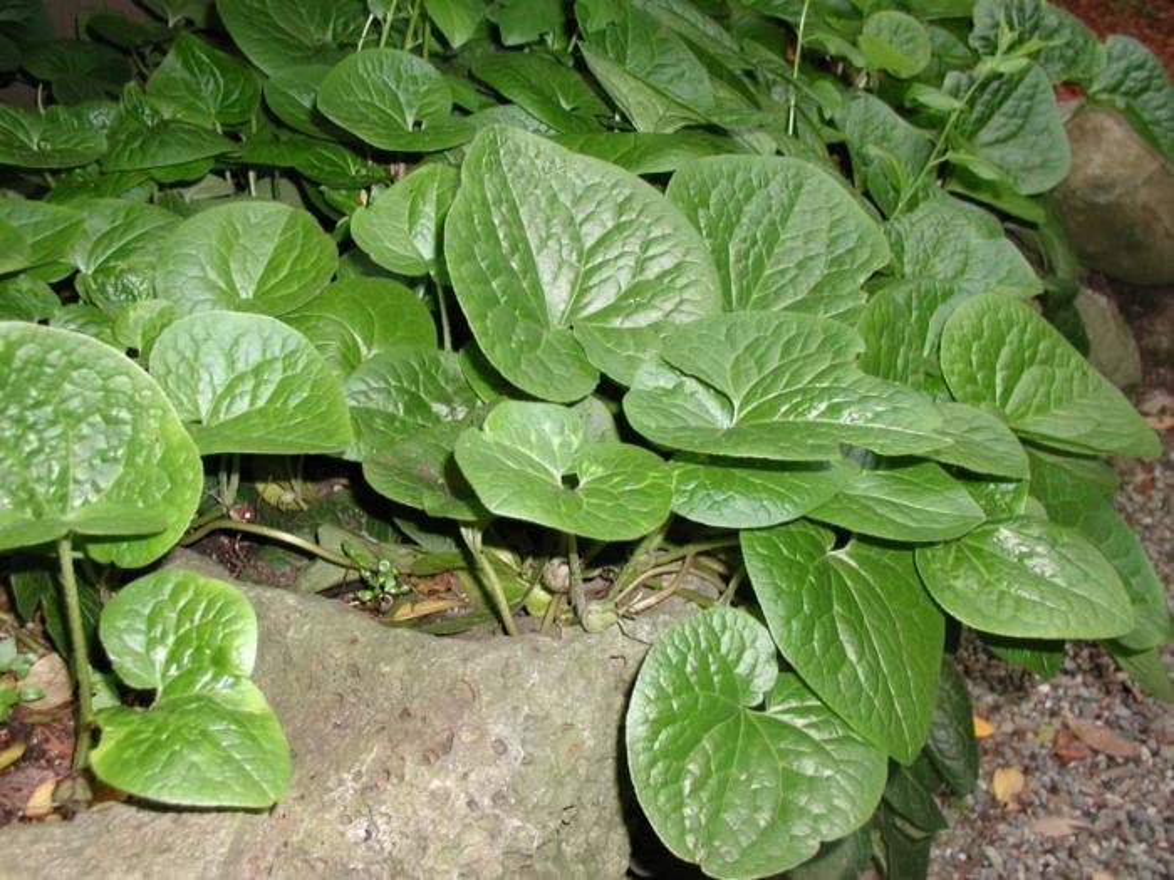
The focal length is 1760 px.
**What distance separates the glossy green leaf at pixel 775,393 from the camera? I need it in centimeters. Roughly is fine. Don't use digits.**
seventy-six centimetres

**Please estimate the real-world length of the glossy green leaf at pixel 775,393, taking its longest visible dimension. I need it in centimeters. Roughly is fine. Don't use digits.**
thirteen centimetres

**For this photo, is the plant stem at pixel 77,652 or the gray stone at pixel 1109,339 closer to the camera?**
the plant stem

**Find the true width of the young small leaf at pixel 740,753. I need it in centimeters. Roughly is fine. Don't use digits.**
eleven centimetres

